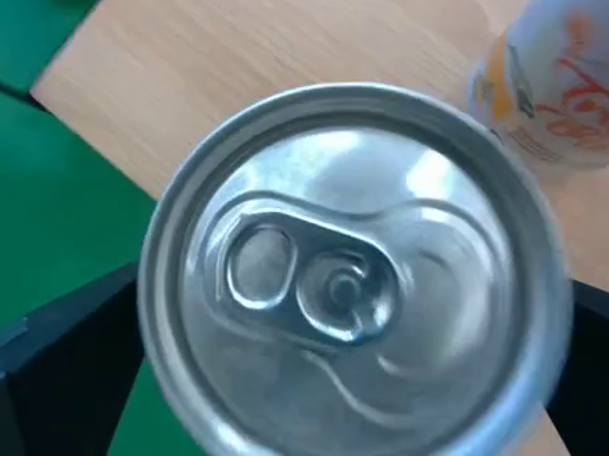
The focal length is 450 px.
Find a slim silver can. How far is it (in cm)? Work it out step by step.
Pixel: (355, 297)
Opposite edges: (140, 269), (563, 269)
Size in pixels = 563 − 140 = 423 px
Physical size ≈ 7.7 cm
Depth = focal length × physical size ÷ size in pixels = 450 × 7.7 ÷ 423 = 8.2 cm
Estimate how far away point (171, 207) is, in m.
0.087
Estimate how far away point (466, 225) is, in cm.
8.3
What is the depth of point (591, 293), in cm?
8.5
